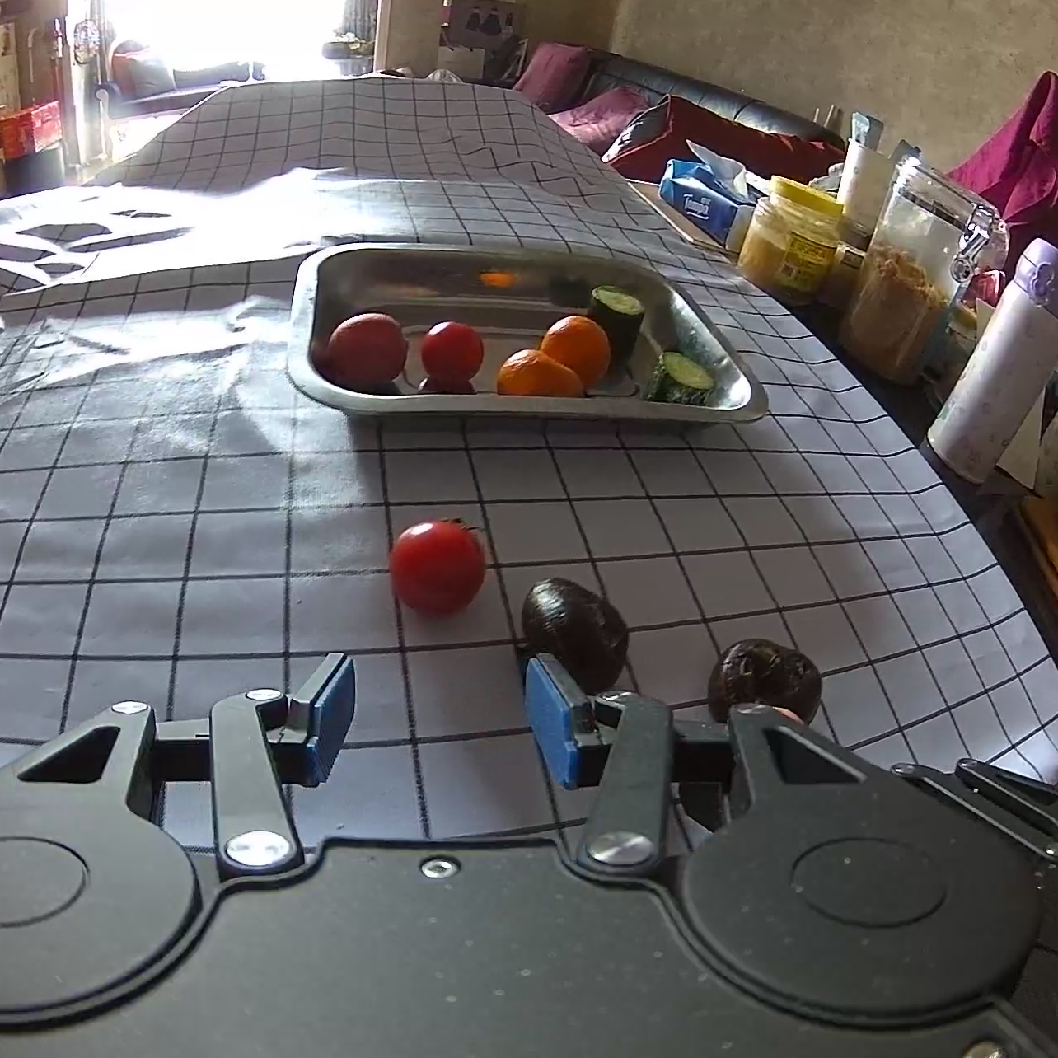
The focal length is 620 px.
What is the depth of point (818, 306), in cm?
48.7
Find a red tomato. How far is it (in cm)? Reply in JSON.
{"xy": [437, 566], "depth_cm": 20.5}
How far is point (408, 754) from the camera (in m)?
0.185
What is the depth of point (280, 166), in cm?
59.0
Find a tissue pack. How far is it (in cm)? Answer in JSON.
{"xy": [701, 203], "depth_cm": 56.2}
